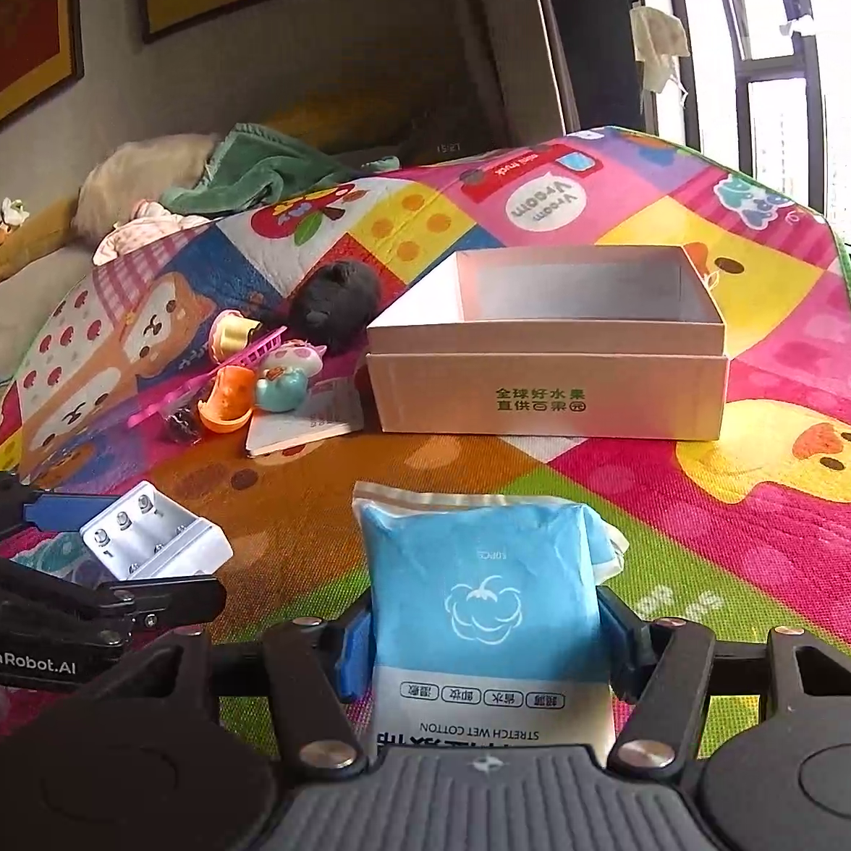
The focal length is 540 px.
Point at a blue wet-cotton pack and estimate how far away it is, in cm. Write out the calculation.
Location: (480, 559)
Endpoints: (371, 613), (602, 630)
Size in the image = sqrt((602 - 371)^2 + (630 - 613)^2) = 232 px
Real size ≈ 5.1 cm
Depth = focal length * real size / size in the image = 540 * 5.1 / 232 = 11.9 cm
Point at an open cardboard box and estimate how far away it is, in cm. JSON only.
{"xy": [545, 399], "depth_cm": 29.0}
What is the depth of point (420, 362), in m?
0.293
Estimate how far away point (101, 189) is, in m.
0.883
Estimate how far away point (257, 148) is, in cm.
91.0
